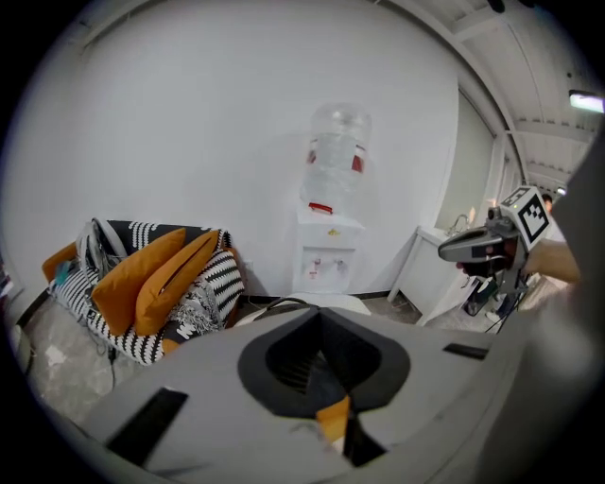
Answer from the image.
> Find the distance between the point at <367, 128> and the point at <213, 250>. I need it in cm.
93.5 cm
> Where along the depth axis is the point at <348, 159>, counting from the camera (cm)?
48.6 cm
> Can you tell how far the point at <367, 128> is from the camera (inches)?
19.7 in
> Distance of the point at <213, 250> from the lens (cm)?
65.1 cm
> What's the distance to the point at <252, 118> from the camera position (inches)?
22.5 in
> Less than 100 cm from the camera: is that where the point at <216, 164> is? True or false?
true
